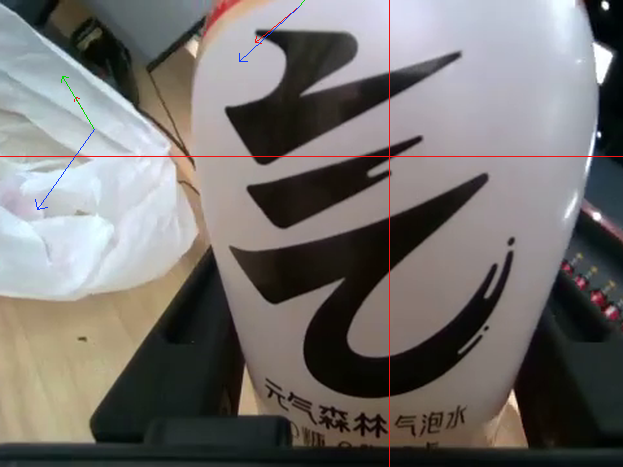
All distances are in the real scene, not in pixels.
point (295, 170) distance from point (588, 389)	2 inches
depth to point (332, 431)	3 inches
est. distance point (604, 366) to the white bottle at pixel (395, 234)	2 inches
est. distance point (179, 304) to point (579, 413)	3 inches
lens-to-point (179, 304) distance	4 inches
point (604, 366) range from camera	3 inches
